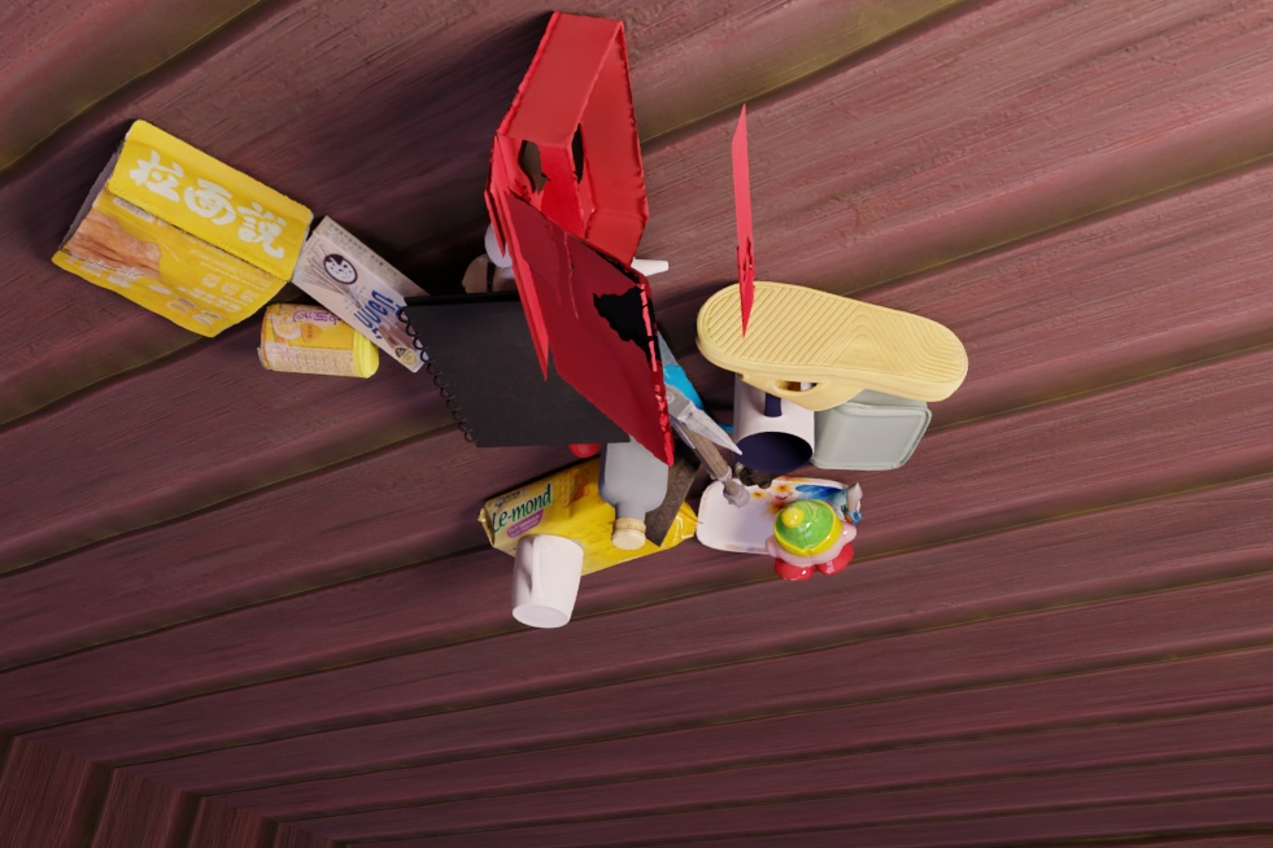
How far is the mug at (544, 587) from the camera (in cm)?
140.4
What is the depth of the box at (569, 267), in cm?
85.3
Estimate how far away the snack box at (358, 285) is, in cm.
109.3
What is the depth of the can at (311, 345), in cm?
115.9
